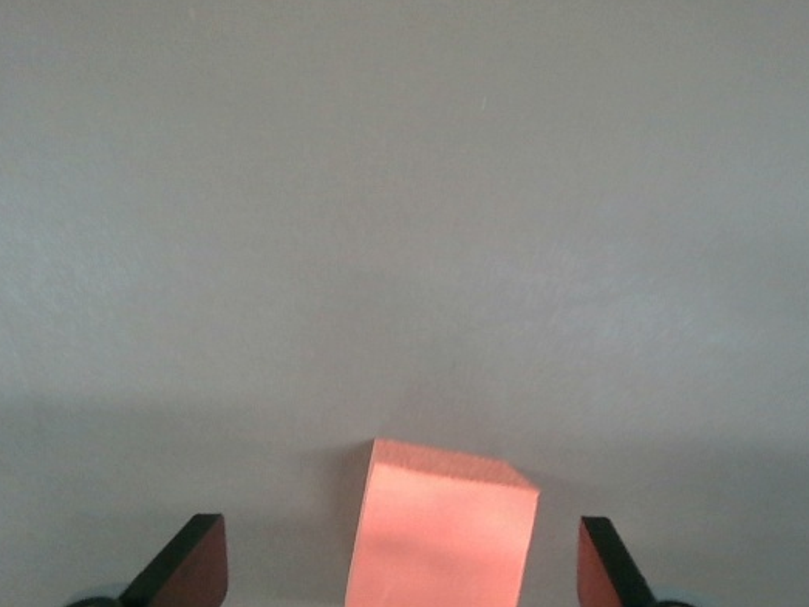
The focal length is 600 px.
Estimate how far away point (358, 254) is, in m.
0.269
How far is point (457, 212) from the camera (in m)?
0.275
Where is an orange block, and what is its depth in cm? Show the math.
Location: (440, 552)
Endpoints: (357, 536), (524, 566)
Size in the image = √((524 - 357)² + (566 - 536)²) = 170 px
True size ≈ 5.8 cm
Depth = focal length × true size / size in the image = 600 × 5.8 / 170 = 20.5 cm
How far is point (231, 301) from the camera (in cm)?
26.2
